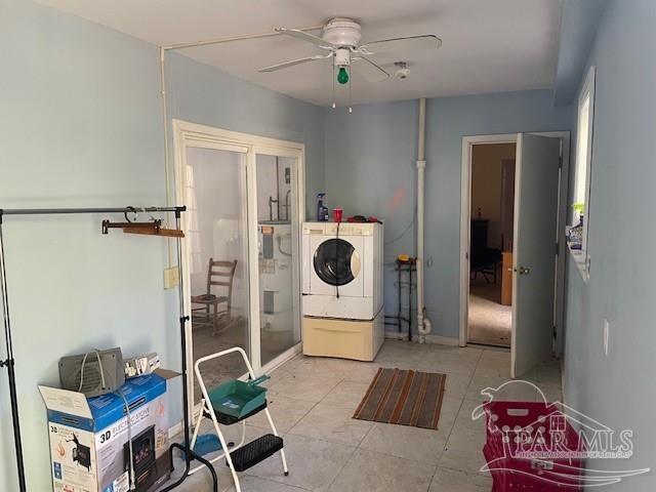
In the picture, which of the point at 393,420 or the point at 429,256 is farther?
the point at 429,256

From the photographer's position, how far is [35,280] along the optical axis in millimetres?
2275

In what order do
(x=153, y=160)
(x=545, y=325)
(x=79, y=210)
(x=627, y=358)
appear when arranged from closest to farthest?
(x=627, y=358) → (x=79, y=210) → (x=153, y=160) → (x=545, y=325)

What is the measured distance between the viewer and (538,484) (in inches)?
79.6

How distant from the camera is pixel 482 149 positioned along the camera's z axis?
28.0 feet

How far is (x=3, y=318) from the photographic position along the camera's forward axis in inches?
83.7

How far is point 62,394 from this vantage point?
225cm

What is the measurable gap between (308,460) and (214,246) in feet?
5.46

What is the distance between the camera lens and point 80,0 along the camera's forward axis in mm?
2262

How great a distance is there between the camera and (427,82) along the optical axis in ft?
13.6

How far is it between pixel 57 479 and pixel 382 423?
78.3 inches

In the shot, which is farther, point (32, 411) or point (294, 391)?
point (294, 391)

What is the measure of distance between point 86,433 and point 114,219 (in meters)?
1.11

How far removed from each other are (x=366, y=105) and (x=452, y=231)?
1.61 m

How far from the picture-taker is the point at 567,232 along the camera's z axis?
376 centimetres

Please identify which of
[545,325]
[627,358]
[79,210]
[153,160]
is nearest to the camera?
[627,358]

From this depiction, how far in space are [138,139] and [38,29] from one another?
74cm

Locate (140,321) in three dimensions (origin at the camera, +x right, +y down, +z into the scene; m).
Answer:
(-1.12, 0.45, 2.92)

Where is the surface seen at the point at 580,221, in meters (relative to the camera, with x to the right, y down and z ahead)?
(1.73, -0.16, 3.34)

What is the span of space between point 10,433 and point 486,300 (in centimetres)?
621

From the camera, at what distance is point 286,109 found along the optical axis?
4.55 metres

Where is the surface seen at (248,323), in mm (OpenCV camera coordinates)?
(-672, 655, 4141)

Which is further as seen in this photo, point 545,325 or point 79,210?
point 545,325
